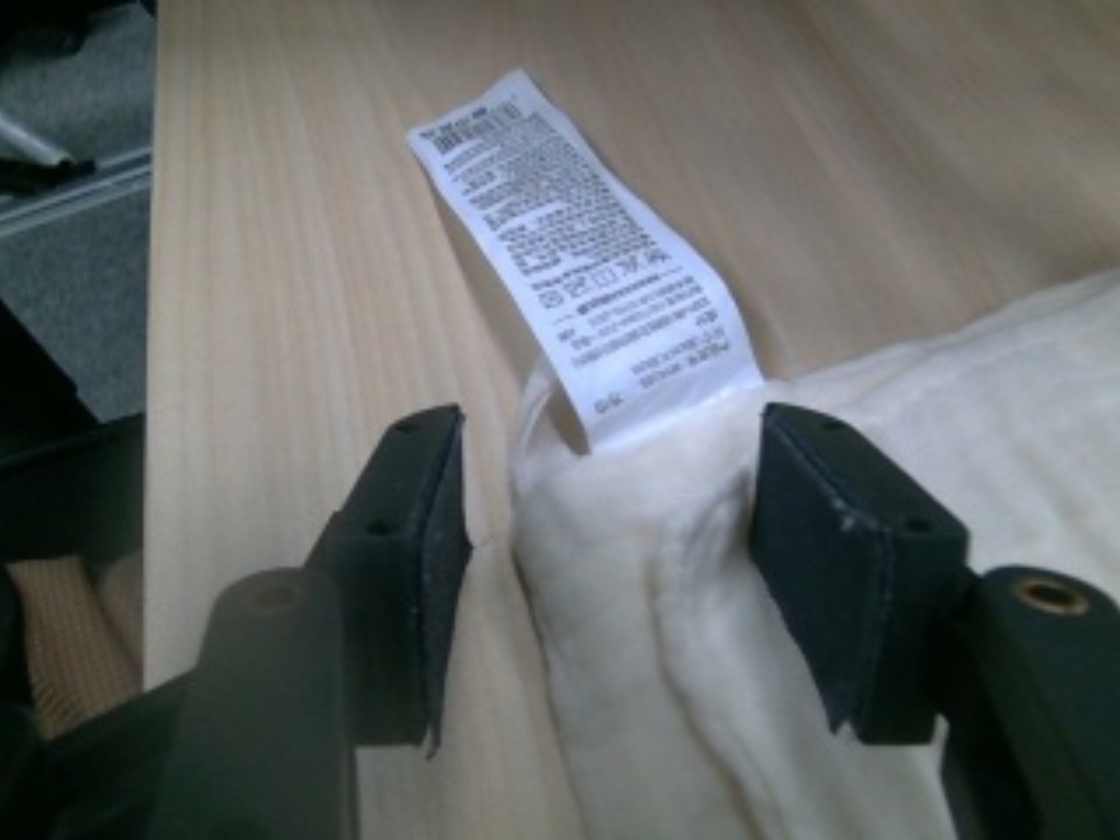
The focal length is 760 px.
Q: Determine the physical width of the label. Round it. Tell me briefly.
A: About 3 cm.
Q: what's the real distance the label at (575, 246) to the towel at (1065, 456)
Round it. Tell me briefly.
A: About 9 cm apart.
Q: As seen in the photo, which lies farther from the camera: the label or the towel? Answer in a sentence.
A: I think the label.
